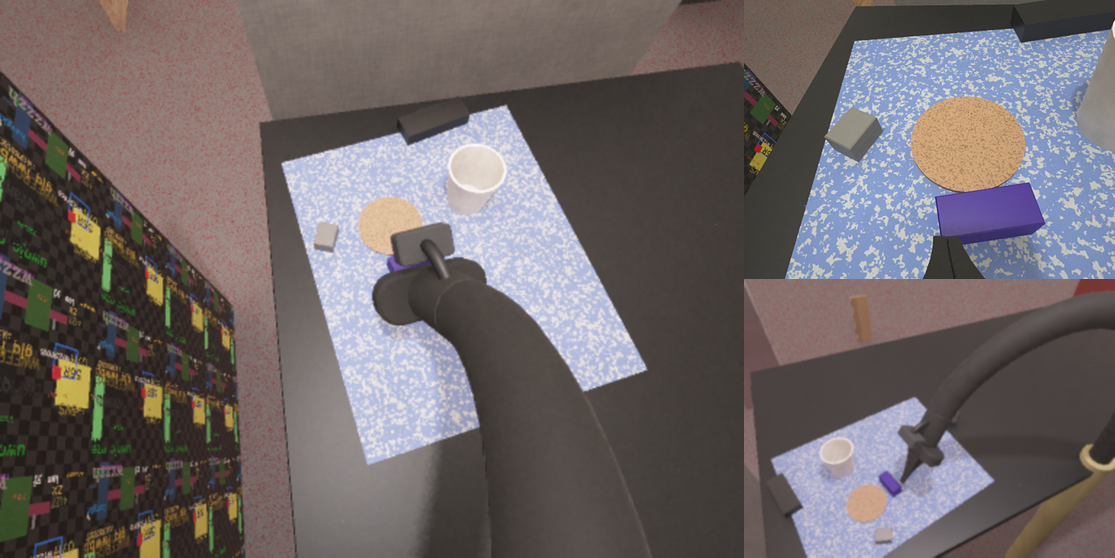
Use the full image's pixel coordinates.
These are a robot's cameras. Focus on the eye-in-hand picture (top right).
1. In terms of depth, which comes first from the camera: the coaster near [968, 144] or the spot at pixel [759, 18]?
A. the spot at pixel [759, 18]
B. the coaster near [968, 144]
B. the coaster near [968, 144]
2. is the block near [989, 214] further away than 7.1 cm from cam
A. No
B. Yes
B. Yes
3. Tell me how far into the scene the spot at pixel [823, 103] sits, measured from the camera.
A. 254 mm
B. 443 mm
A. 254 mm
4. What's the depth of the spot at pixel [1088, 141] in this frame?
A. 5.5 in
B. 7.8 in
B. 7.8 in
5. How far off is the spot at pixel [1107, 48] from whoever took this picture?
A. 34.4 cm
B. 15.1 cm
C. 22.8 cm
B. 15.1 cm
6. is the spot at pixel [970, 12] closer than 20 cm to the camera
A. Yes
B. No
B. No
